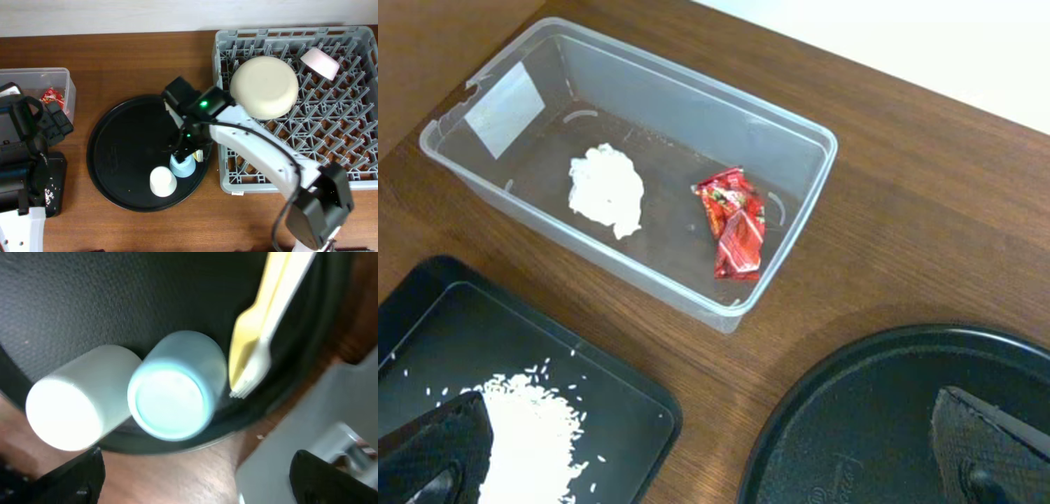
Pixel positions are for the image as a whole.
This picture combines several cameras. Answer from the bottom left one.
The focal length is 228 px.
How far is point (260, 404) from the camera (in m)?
0.22
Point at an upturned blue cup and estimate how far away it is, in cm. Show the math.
Location: (177, 385)
Opposite edges: (139, 365), (216, 404)
Apparent size = √((216 - 139)² + (404 - 365)²) = 86 px
Actual size ≈ 5.5 cm
Distance from the camera = focal length × actual size / apparent size = 228 × 5.5 / 86 = 14.6 cm
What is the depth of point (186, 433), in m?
0.15
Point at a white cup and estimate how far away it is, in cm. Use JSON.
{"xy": [80, 403], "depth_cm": 15.0}
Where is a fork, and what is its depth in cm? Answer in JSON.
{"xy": [256, 343], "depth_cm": 20.1}
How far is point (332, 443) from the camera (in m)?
0.16
